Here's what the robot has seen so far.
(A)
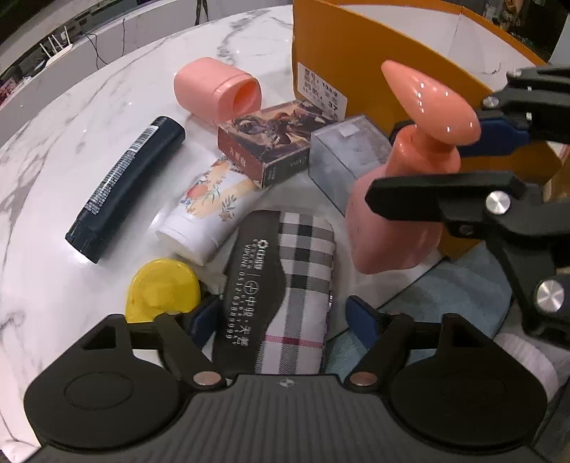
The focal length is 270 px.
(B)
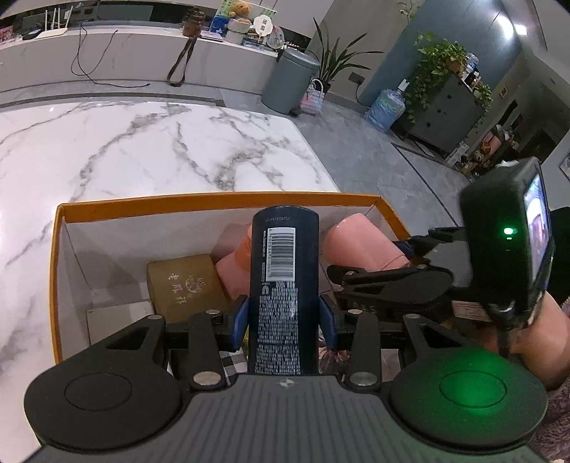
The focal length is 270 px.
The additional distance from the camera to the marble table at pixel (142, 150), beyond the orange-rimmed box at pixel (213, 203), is 0.15 metres.
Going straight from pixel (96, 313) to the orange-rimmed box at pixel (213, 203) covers 0.13 metres.
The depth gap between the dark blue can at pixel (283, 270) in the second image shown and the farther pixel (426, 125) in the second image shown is 2.24 metres.
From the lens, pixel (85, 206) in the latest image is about 0.13 metres away.
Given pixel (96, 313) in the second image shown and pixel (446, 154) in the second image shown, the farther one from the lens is pixel (446, 154) in the second image shown.
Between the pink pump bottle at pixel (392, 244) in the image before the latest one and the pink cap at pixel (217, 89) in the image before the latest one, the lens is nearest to the pink pump bottle.
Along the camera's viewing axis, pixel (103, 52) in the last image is 0.94 metres out.
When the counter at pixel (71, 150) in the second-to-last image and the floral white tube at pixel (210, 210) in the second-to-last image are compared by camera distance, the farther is the counter.
